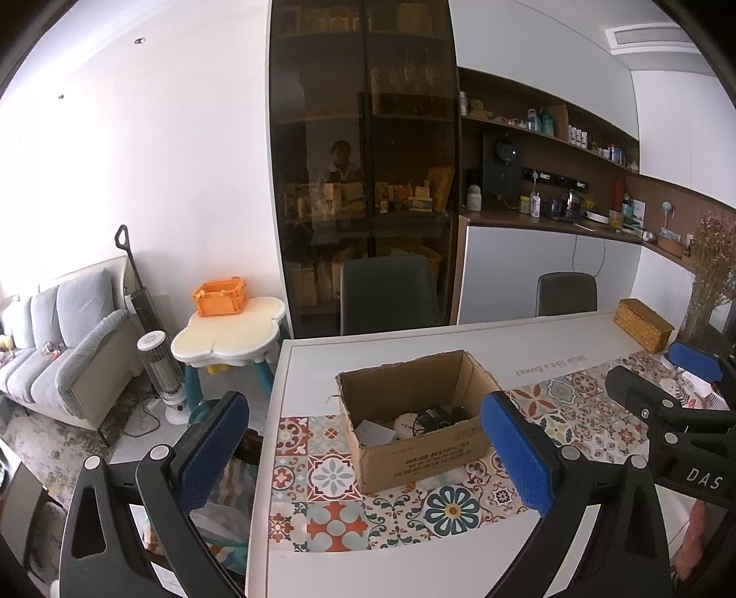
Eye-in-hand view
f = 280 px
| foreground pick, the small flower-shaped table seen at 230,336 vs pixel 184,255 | The small flower-shaped table seen at 230,336. |
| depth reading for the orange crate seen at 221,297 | 1.43 meters. |
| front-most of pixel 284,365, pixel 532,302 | Pixel 284,365. |
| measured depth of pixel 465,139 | 1.33 meters. |
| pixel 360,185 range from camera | 1.21 meters. |
